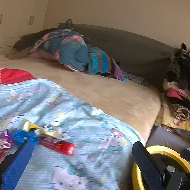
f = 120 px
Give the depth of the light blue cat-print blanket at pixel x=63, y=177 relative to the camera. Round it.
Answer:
Roughly 0.2 m.
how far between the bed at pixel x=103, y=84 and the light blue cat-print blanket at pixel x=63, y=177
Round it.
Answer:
Roughly 0.8 m.
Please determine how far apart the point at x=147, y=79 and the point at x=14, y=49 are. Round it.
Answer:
Roughly 1.7 m.
